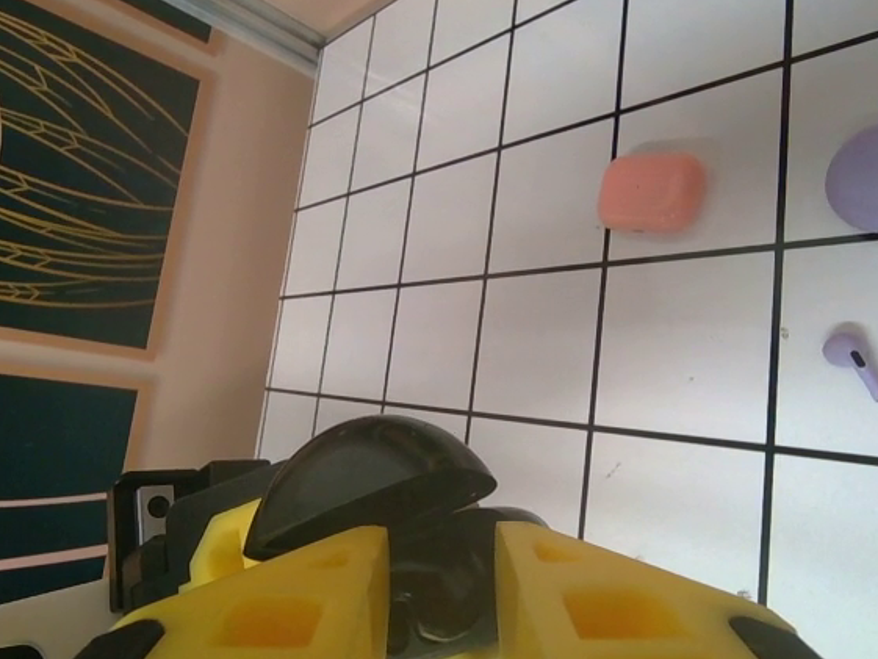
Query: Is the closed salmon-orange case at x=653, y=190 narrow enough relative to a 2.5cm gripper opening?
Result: No.
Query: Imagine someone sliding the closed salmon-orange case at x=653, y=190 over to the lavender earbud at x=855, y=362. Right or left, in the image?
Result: right
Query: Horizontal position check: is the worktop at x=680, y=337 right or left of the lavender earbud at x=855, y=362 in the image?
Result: left
